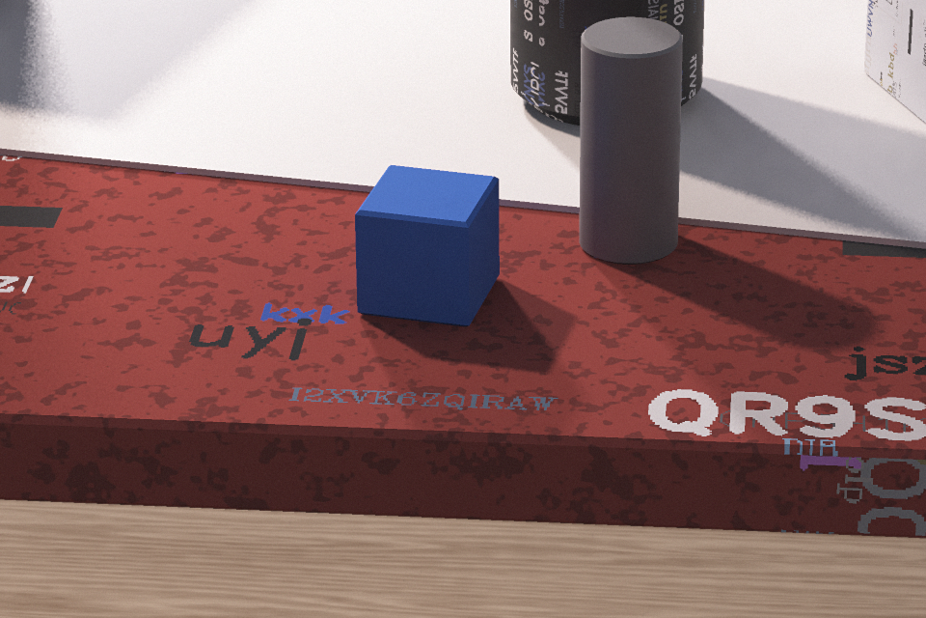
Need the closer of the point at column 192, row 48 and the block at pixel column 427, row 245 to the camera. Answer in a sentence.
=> That's the block at pixel column 427, row 245.
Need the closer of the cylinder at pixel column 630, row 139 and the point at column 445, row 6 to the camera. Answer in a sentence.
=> That's the cylinder at pixel column 630, row 139.
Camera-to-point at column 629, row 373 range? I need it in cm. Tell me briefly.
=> Roughly 93.5 centimeters from the viewpoint.
